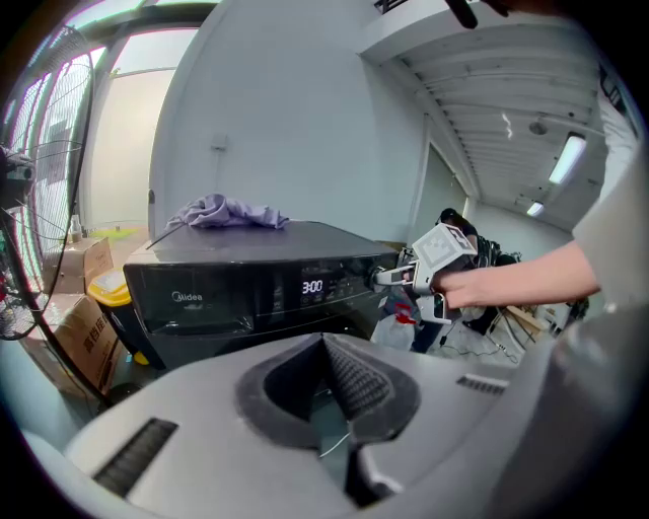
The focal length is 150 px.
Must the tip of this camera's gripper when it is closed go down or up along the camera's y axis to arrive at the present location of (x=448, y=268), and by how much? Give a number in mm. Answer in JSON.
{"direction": "up", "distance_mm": 40}

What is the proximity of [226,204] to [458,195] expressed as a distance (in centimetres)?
468.7

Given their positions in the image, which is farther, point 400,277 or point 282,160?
point 282,160

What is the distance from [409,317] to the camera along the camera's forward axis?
2.673 feet

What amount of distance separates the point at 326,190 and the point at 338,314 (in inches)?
36.03

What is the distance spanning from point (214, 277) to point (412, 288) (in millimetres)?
321

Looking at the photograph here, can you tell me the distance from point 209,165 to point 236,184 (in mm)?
181

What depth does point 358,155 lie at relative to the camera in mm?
1029

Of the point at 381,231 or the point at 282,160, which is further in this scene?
the point at 381,231

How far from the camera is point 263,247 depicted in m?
0.268

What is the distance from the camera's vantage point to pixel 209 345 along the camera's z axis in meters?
0.206

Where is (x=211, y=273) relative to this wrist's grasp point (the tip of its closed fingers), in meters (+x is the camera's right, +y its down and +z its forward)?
(-0.160, -0.035, 0.071)

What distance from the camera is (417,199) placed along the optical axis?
1605 millimetres

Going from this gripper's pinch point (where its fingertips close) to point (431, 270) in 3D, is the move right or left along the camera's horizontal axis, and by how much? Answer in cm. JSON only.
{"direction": "right", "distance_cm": 16.2}

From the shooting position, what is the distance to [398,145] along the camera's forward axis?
1187mm

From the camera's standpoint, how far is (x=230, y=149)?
0.632m

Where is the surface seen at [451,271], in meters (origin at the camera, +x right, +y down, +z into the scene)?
(0.204, 0.018, 0.200)

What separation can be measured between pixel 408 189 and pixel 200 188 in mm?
1859

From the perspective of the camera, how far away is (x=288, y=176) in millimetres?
852

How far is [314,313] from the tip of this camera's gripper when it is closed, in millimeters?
194

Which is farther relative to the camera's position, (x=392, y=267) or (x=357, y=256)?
(x=392, y=267)

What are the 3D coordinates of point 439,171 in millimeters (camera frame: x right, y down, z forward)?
(1995, -1510, 2025)

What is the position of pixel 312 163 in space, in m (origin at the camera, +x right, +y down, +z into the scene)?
(-0.064, -0.623, 0.892)

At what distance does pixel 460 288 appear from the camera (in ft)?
0.629

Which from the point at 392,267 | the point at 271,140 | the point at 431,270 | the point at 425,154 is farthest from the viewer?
the point at 425,154

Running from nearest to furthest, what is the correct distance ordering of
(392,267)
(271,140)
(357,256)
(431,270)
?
(431,270), (357,256), (392,267), (271,140)

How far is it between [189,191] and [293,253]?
803 mm
